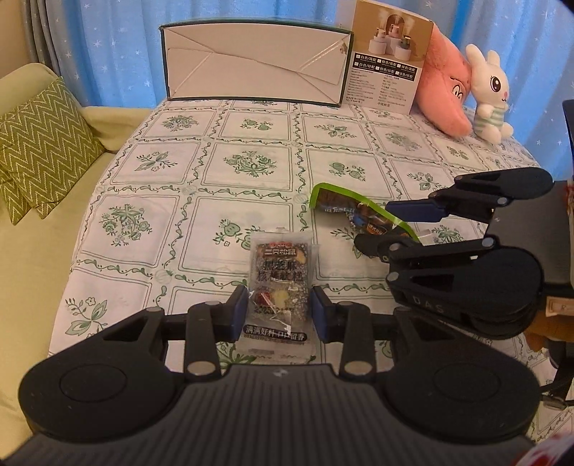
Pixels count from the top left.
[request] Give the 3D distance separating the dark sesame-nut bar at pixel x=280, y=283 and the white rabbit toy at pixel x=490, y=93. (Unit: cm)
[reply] about 49 centimeters
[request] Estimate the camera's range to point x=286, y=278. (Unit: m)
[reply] about 0.15 meters
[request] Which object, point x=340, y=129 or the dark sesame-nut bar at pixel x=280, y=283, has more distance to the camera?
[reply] point x=340, y=129
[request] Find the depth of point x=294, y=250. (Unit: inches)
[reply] about 6 inches
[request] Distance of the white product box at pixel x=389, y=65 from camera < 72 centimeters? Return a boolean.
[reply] true
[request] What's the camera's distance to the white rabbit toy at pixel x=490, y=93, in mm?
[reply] about 323 millimeters
